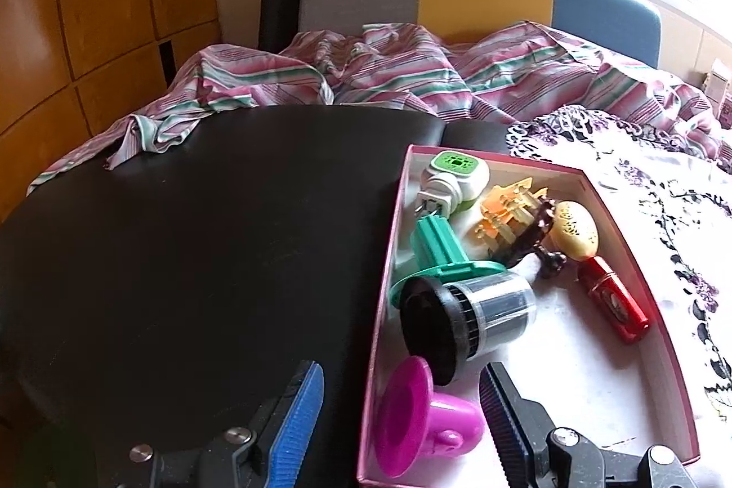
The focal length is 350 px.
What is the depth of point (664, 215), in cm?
34.0
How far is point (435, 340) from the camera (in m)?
0.172
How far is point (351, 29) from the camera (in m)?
0.828
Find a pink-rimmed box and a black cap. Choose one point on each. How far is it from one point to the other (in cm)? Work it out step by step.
Pink-rimmed box: pixel (623, 395), depth: about 18.0 cm
Black cap: pixel (438, 321), depth: about 16.8 cm
Gap in the image plane: about 13.6 cm
Depth gap = 18.0 - 16.8 = 1.2 cm
Distance = sqrt(gap in the image plane^2 + depth gap^2) = sqrt(13.6^2 + 1.2^2) = 13.7 cm
